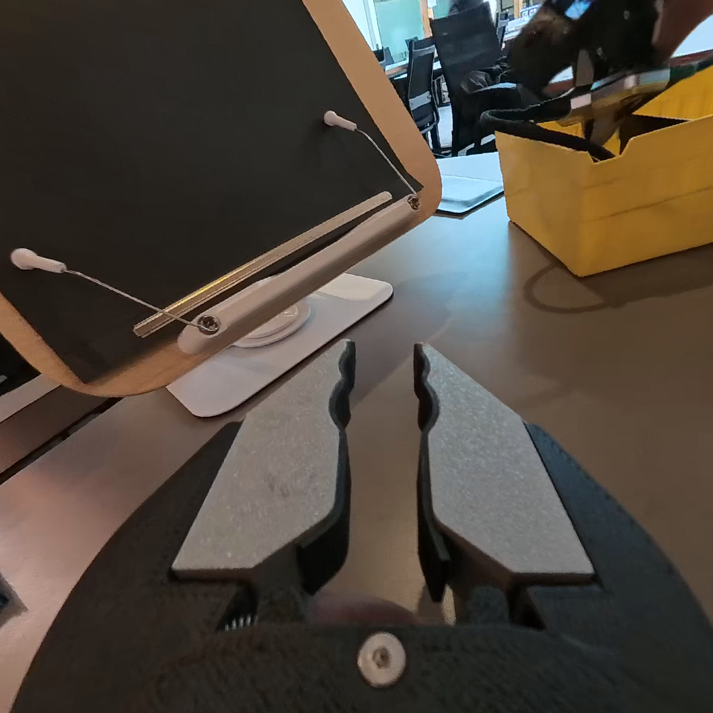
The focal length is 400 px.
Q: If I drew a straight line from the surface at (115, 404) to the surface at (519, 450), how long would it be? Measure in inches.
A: 15.5 in.
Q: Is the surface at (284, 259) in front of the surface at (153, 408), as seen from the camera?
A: Yep.
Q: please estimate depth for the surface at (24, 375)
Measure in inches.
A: 63.6 in.
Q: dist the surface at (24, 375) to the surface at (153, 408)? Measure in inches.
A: 64.9 in.
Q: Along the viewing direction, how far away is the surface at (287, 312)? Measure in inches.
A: 16.4 in.
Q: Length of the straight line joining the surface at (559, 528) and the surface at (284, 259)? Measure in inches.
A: 9.7 in.
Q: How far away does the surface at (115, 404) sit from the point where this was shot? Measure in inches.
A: 15.1 in.
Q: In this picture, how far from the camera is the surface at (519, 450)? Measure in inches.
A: 3.3 in.
